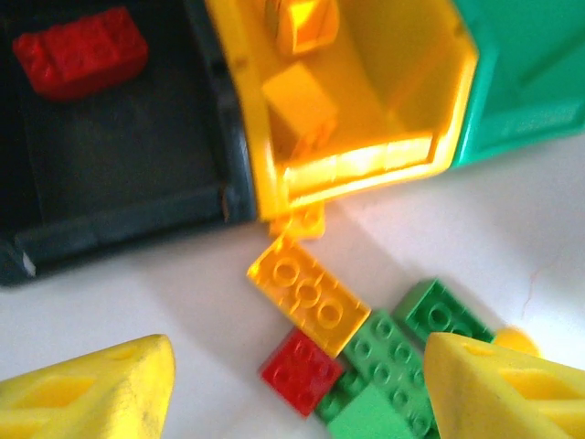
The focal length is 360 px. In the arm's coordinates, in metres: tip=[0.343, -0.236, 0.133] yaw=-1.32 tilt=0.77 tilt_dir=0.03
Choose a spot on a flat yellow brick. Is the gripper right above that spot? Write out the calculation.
Flat yellow brick: pixel (306, 293)
Where the gripper would land: (256, 340)
Gap right in the image ~ 0.025 m
Gap up in the image ~ 0.025 m
Image right, in the arm's axes = (cos(yaw), sin(yaw)) = (cos(-1.32), sin(-1.32)) = (0.248, -0.969)
Image up, in the arm's axes = (-sin(yaw), cos(yaw)) = (0.969, 0.248)
Move = gap right * image right + gap up * image up = 0.025 * (0.248, -0.969) + 0.025 * (0.969, 0.248) = (0.030, -0.018) m
Target = tip + move = (0.343, -0.236) + (0.030, -0.018) = (0.373, -0.254) m
Length of the move = sqrt(0.030**2 + (-0.018)**2) = 0.035 m
Lined up (within 0.02 m)? 0.035 >= 0.02, so no
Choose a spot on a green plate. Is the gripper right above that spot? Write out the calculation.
Green plate: pixel (388, 351)
Where the gripper would land: (256, 340)
Gap right in the image ~ 0.070 m
Gap up in the image ~ -0.006 m
Image right, in the arm's axes = (cos(yaw), sin(yaw)) = (cos(-1.32), sin(-1.32)) = (0.248, -0.969)
Image up, in the arm's axes = (-sin(yaw), cos(yaw)) = (0.969, 0.248)
Move = gap right * image right + gap up * image up = 0.070 * (0.248, -0.969) + (-0.006) * (0.969, 0.248) = (0.012, -0.069) m
Target = tip + move = (0.343, -0.236) + (0.012, -0.069) = (0.355, -0.305) m
Length of the move = sqrt(0.012**2 + (-0.069)**2) = 0.070 m
Lined up (within 0.02 m)? 0.070 >= 0.02, so no
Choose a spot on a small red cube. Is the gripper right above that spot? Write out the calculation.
Small red cube: pixel (302, 370)
Where the gripper would land: (256, 340)
Gap right in the image ~ 0.022 m
Gap up in the image ~ -0.015 m
Image right, in the arm's axes = (cos(yaw), sin(yaw)) = (cos(-1.32), sin(-1.32)) = (0.248, -0.969)
Image up, in the arm's axes = (-sin(yaw), cos(yaw)) = (0.969, 0.248)
Move = gap right * image right + gap up * image up = 0.022 * (0.248, -0.969) + (-0.015) * (0.969, 0.248) = (-0.009, -0.025) m
Target = tip + move = (0.343, -0.236) + (-0.009, -0.025) = (0.334, -0.261) m
Length of the move = sqrt((-0.009)**2 + (-0.025)**2) = 0.027 m
Lined up (within 0.02 m)? 0.027 >= 0.02, so no
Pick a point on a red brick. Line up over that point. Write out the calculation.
Red brick: pixel (78, 50)
Where the gripper would land: (256, 340)
Gap right in the image ~ -0.107 m
Gap up in the image ~ 0.155 m
Image right, in the arm's axes = (cos(yaw), sin(yaw)) = (cos(-1.32), sin(-1.32)) = (0.248, -0.969)
Image up, in the arm's axes = (-sin(yaw), cos(yaw)) = (0.969, 0.248)
Move = gap right * image right + gap up * image up = -0.107 * (0.248, -0.969) + 0.155 * (0.969, 0.248) = (0.124, 0.142) m
Target = tip + move = (0.343, -0.236) + (0.124, 0.142) = (0.467, -0.094) m
Length of the move = sqrt(0.124**2 + 0.142**2) = 0.189 m
Lined up before moving (within 0.02 m)? 0.189 >= 0.02, so no
